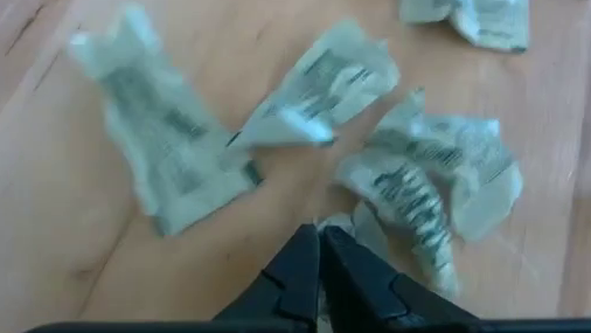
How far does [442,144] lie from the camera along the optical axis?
0.11 meters

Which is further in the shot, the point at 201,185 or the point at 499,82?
the point at 499,82

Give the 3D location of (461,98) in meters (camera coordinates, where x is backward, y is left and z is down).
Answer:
(-0.133, -0.058, -0.023)

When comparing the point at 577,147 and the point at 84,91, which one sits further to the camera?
the point at 577,147

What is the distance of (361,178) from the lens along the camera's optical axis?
4.07 inches

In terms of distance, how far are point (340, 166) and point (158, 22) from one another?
0.07 meters

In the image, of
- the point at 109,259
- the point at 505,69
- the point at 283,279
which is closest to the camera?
the point at 283,279

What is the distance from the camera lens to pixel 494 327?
3.5 cm

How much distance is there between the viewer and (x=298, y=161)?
0.376 ft

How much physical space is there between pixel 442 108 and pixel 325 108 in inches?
1.76

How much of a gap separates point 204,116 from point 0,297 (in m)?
0.07

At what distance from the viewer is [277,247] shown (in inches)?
4.24

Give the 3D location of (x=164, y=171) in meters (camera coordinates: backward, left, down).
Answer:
(-0.104, 0.036, 0.001)

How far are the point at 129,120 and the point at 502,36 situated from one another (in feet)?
0.43

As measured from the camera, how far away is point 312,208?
11.2 centimetres

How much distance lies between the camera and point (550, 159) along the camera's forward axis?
0.13 m

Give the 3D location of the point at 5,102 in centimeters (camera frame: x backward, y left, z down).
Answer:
(-10.7, 8.2, -1.8)

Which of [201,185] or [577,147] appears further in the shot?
[577,147]

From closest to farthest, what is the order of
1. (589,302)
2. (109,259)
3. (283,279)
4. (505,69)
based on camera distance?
(283,279) < (109,259) < (589,302) < (505,69)

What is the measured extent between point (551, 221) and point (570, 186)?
16 millimetres

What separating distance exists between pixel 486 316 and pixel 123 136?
11.8cm

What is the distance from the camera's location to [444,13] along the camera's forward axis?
13.0 centimetres

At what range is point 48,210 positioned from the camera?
0.329ft
